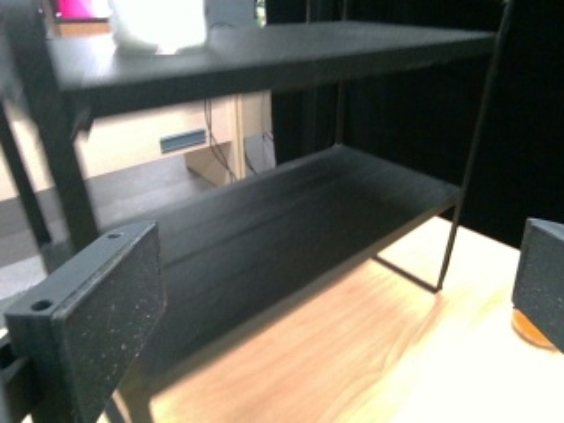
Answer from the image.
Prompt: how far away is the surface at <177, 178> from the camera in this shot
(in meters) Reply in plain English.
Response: Roughly 2.14 metres from the viewpoint.

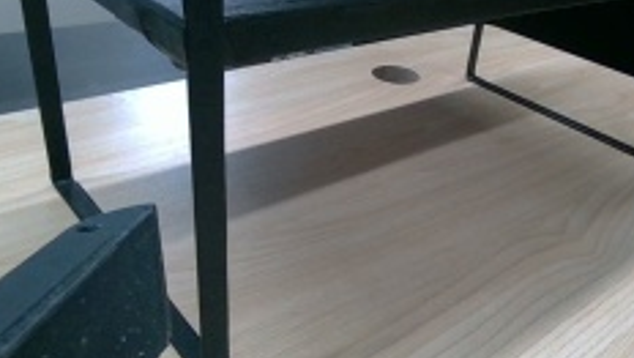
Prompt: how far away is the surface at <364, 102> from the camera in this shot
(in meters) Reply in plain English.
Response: Roughly 0.62 metres from the viewpoint.

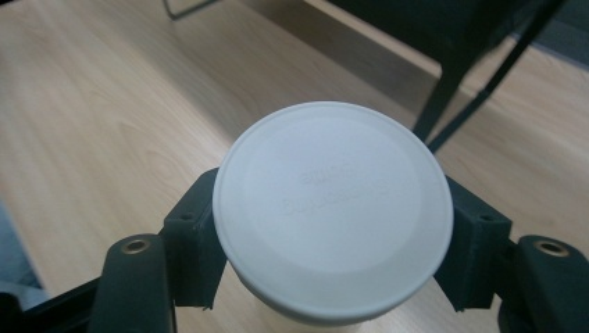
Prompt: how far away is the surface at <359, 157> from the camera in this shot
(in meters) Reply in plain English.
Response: Roughly 0.09 metres from the viewpoint.

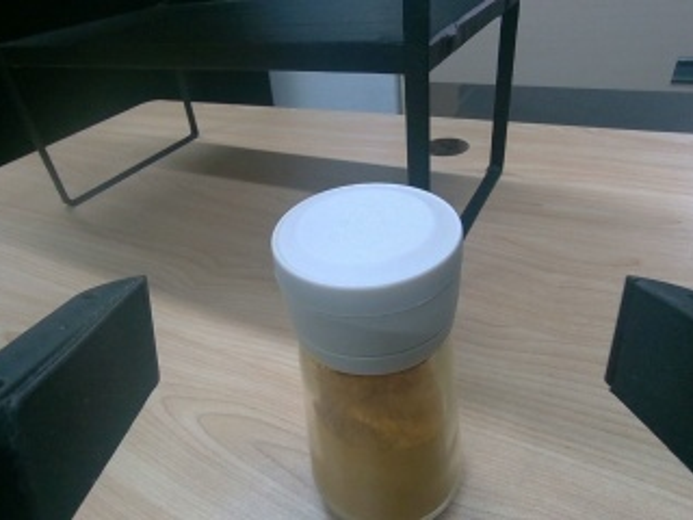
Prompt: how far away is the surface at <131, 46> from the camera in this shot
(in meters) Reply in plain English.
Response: Roughly 0.36 metres from the viewpoint.

